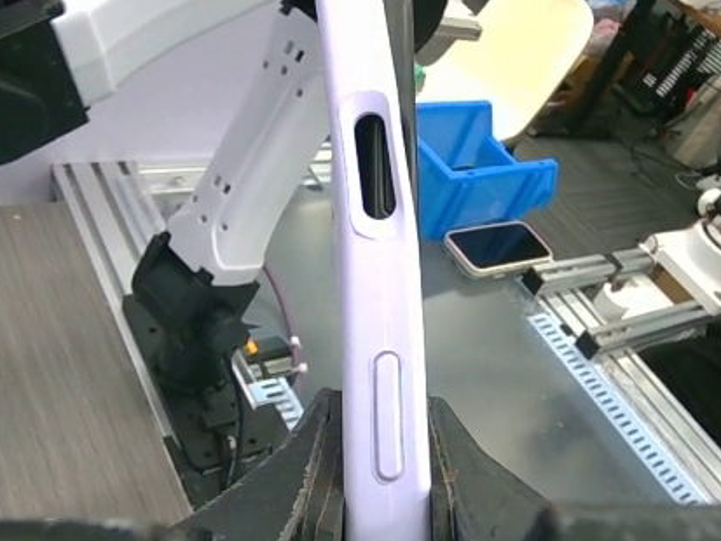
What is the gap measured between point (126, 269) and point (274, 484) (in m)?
0.650

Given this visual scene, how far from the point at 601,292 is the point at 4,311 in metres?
0.709

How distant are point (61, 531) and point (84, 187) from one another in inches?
31.33

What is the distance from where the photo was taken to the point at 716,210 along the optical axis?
0.981 metres

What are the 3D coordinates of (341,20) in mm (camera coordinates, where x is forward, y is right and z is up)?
(121, -3, 43)

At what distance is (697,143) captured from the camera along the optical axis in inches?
142.30

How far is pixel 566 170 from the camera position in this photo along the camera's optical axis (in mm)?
3120

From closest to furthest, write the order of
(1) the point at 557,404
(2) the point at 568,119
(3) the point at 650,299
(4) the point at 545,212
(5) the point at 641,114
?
(1) the point at 557,404 < (3) the point at 650,299 < (4) the point at 545,212 < (2) the point at 568,119 < (5) the point at 641,114

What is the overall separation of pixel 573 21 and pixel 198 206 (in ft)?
5.977

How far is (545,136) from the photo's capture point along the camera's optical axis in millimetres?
3338

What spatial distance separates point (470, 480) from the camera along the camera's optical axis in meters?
0.090

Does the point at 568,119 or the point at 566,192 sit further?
the point at 568,119

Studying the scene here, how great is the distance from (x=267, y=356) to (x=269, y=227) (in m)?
0.202

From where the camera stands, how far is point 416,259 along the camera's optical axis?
0.339ft

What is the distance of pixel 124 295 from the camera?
2.164ft

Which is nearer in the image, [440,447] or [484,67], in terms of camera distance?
[440,447]

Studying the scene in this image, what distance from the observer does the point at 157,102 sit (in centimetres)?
79.2

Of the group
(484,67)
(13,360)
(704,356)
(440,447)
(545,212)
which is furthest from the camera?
(545,212)

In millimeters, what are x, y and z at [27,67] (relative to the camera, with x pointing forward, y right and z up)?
(285, -132, 80)

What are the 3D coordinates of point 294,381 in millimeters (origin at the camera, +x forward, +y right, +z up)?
(660, -63, -107)

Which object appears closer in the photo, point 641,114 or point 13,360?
point 13,360

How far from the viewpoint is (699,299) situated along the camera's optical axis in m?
0.954

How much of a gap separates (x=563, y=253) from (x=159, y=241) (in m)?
2.257
